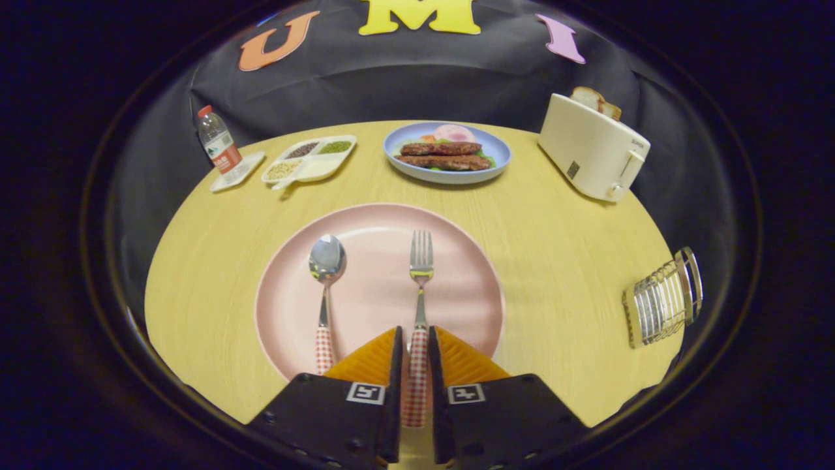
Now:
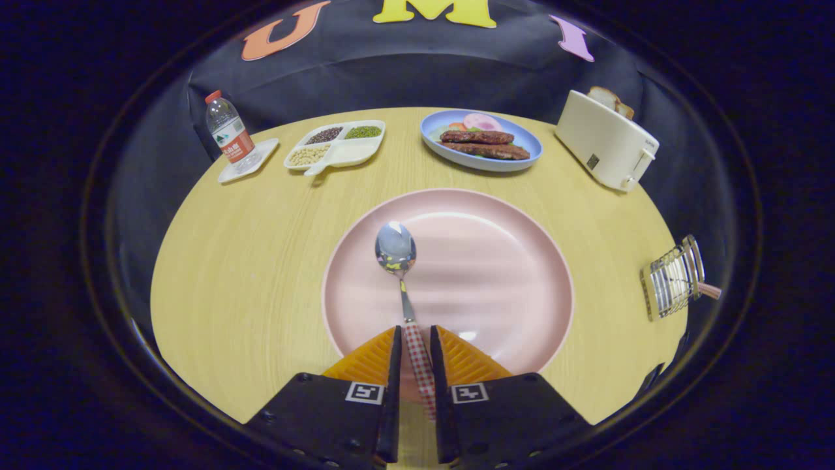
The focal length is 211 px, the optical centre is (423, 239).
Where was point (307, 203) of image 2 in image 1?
[273, 215]
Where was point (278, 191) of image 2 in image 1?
[254, 202]
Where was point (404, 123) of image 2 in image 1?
[376, 137]
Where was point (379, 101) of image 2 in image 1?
[364, 115]
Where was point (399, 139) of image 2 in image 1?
[367, 153]
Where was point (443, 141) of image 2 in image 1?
[402, 154]
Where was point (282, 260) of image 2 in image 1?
[245, 265]
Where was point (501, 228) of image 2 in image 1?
[437, 243]
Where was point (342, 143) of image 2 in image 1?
[313, 158]
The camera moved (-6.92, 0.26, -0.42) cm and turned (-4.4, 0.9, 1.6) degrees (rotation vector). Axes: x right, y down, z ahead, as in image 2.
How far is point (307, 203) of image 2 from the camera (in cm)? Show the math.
In image 1: (273, 215)
Lens distortion: too large to triangulate
Depth ≈ 23.5 cm
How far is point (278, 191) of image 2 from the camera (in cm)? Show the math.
In image 1: (254, 202)
Lens distortion: too large to triangulate
Depth ≈ 24.9 cm
